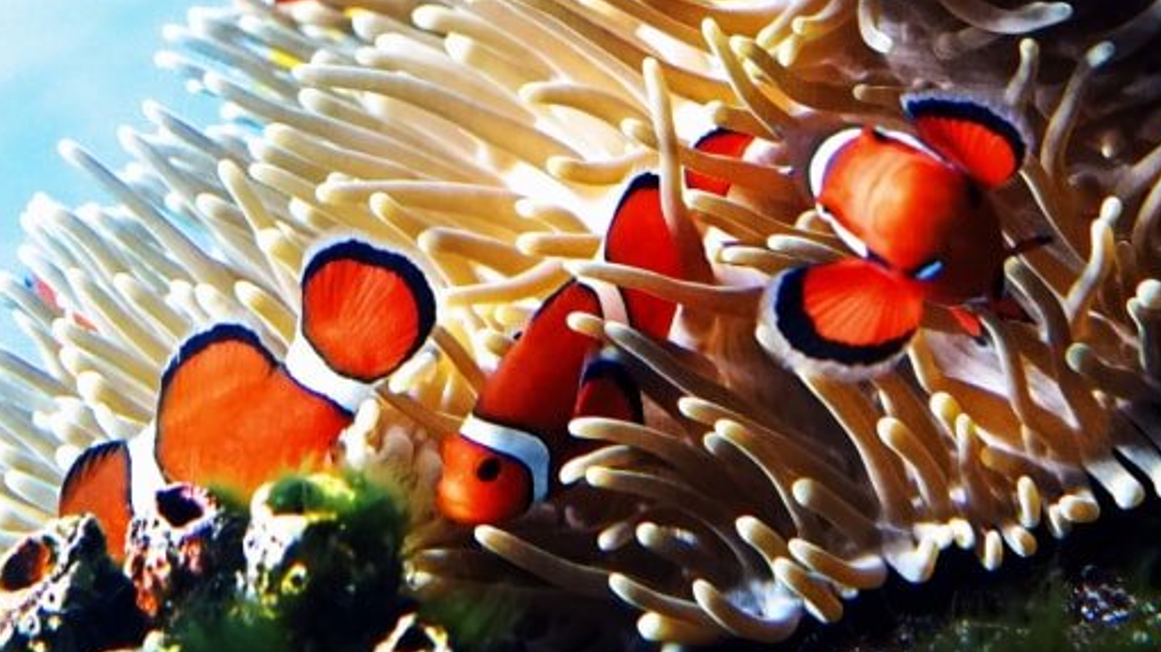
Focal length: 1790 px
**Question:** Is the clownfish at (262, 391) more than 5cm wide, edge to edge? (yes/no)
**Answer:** No.

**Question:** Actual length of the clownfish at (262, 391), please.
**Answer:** 8.4cm.

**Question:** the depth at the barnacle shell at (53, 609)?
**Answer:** 31.3cm.

